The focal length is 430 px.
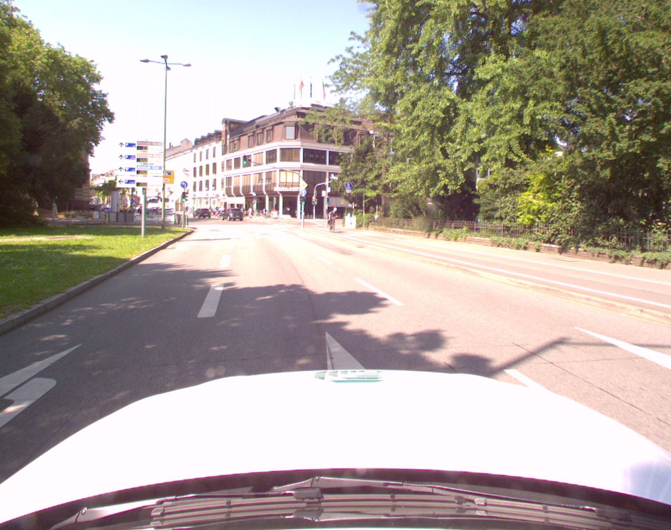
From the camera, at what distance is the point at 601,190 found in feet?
43.5

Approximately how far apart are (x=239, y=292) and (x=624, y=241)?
12501 millimetres

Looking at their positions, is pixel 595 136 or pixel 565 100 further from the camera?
pixel 595 136

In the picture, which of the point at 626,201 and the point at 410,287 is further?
the point at 626,201

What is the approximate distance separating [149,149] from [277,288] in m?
15.9

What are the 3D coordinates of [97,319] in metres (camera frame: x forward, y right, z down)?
(6.45, -3.46, 0.75)

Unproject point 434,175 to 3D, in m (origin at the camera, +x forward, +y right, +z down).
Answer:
(22.11, 5.24, -4.70)

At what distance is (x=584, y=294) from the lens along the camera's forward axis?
7.69 meters

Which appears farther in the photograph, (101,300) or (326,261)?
(326,261)

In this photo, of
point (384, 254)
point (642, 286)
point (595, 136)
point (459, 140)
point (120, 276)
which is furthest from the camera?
point (459, 140)

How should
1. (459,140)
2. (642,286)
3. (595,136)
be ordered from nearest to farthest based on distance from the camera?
(642,286), (595,136), (459,140)

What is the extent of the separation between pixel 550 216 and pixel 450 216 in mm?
7475

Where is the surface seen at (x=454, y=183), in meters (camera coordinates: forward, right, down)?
(19.72, 5.66, -3.78)

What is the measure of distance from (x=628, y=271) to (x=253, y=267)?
964 centimetres

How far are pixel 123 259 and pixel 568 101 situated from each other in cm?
1290

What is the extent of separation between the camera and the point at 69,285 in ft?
28.1

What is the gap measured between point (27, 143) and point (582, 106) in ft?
92.7

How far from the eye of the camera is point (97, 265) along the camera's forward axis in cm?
1120

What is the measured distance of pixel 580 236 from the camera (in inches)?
534

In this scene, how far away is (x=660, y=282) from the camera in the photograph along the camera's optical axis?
8.84 m

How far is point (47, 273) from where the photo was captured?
9489 mm

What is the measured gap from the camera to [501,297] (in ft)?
26.1

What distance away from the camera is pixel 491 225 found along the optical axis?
60.5ft
